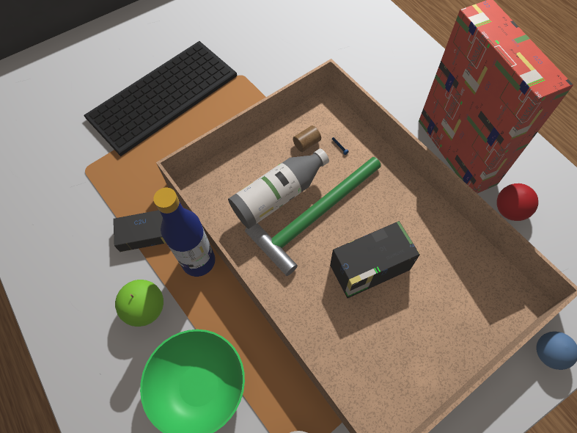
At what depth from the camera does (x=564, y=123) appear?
1.729 meters

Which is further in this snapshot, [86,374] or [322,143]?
[322,143]

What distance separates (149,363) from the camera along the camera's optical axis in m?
0.699

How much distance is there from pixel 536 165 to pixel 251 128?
556 mm

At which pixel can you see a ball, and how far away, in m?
[517, 202], 0.798 m

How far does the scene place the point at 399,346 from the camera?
29.47 inches

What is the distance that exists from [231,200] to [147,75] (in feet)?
1.312

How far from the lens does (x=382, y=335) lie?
0.757 meters

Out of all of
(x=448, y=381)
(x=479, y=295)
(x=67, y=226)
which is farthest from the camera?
(x=67, y=226)

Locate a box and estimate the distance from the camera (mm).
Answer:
[373,259], 736 mm

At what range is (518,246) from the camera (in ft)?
2.511

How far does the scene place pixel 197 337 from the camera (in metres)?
0.731

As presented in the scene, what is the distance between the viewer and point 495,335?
753mm

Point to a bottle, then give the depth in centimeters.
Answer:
(184, 234), 67.3 centimeters

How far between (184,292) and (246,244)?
0.136m

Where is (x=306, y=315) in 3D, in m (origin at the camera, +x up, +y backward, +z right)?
(-0.163, -0.773, 0.030)

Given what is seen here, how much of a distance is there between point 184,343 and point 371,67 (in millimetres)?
689

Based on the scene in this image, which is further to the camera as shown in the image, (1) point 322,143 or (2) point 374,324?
(1) point 322,143

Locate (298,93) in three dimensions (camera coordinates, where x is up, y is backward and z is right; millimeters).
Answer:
(246, -935, 19)

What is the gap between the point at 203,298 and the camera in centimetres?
79.2
